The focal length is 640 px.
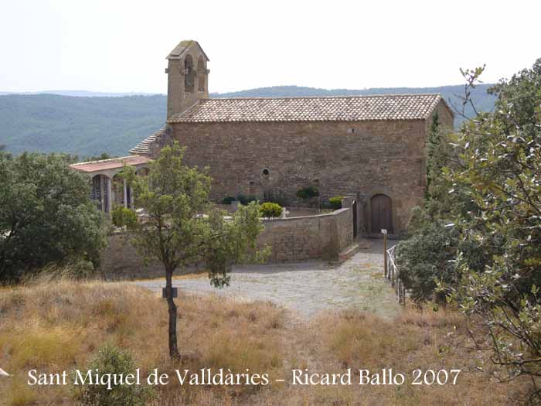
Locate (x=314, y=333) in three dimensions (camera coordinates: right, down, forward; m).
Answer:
(0.89, 2.62, 12.93)

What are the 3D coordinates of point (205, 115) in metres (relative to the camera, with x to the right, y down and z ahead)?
(-2.88, -3.85, 28.39)

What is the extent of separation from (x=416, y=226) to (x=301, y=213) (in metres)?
6.62

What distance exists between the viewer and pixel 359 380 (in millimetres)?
10859

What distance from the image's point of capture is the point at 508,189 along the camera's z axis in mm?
6492

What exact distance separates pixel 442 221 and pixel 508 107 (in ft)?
26.7

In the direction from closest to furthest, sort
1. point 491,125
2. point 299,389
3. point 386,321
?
1. point 491,125
2. point 299,389
3. point 386,321

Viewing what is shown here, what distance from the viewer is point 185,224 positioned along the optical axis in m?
11.8

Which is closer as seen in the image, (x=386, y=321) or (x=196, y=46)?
(x=386, y=321)

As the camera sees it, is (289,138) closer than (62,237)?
No

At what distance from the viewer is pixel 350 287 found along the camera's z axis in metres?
18.3

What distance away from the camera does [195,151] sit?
92.7 ft

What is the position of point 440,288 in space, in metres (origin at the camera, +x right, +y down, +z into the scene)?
(1.81, 0.91, 6.86)

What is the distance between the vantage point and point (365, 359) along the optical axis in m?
11.5

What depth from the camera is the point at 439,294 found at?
14.4 m

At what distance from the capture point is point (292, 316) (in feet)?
47.6

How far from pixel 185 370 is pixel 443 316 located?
5511 millimetres

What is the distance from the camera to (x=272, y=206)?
24.0 meters

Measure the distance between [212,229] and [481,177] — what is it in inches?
264

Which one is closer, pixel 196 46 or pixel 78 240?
pixel 78 240

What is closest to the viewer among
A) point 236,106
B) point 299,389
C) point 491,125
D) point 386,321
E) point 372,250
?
point 491,125

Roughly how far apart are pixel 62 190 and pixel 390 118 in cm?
1361

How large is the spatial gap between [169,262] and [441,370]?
5409 mm
